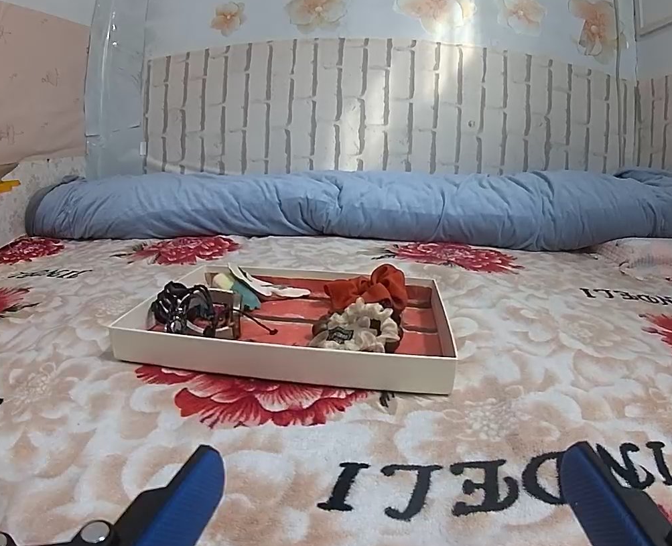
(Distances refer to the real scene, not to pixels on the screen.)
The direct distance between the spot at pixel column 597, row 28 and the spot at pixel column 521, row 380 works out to 151.1 cm.
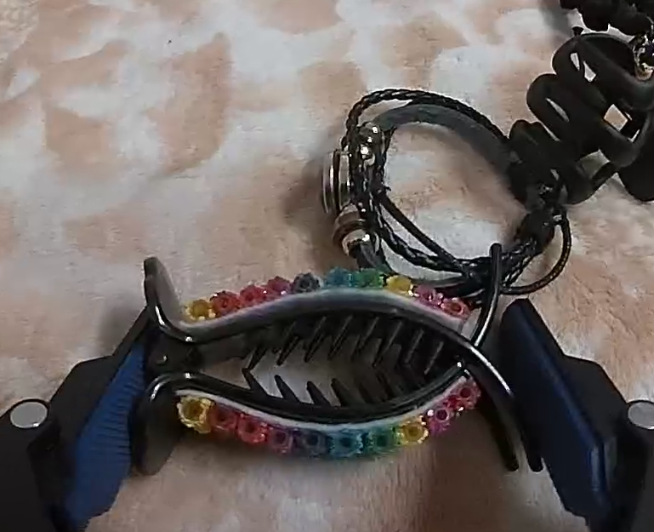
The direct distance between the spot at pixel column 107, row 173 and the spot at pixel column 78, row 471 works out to 10.3 cm.
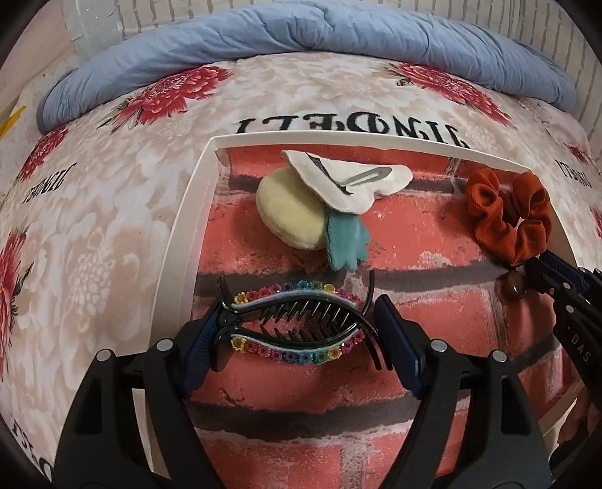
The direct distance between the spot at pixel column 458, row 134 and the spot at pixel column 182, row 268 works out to 32.6 cm.
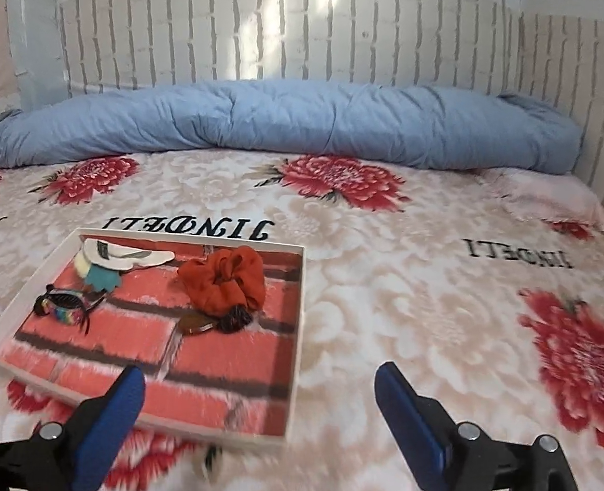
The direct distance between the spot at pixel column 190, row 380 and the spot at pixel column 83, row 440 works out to 21.4 cm.
